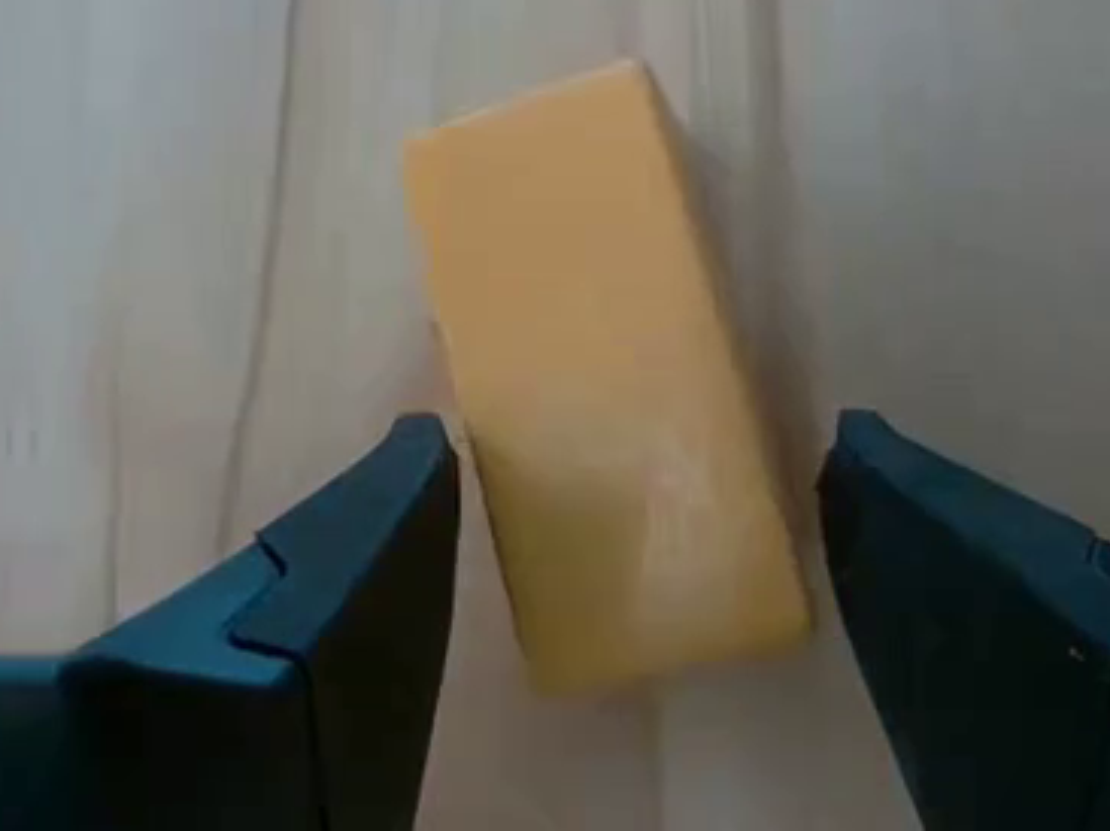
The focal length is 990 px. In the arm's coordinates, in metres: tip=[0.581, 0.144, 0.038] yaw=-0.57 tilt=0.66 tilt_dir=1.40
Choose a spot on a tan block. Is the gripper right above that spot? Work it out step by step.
Tan block: pixel (605, 374)
Spot straight below the gripper: (636, 465)
Error right in the image ~ -0.001 m
Error up in the image ~ 0.009 m
Image right, in the arm's axes = (cos(yaw), sin(yaw)) = (cos(-0.57), sin(-0.57)) = (0.842, -0.540)
Image up, in the arm's axes = (-sin(yaw), cos(yaw)) = (0.540, 0.842)
Move = error right * image right + error up * image up = -0.001 * (0.842, -0.540) + 0.009 * (0.540, 0.842) = (0.004, 0.008) m
New position = tip + move = (0.581, 0.144) + (0.004, 0.008) = (0.585, 0.152) m
Length of the move = sqrt(0.004**2 + 0.008**2) = 0.009 m
Lined up (within 0.02 m)? 0.009 < 0.02, so yes
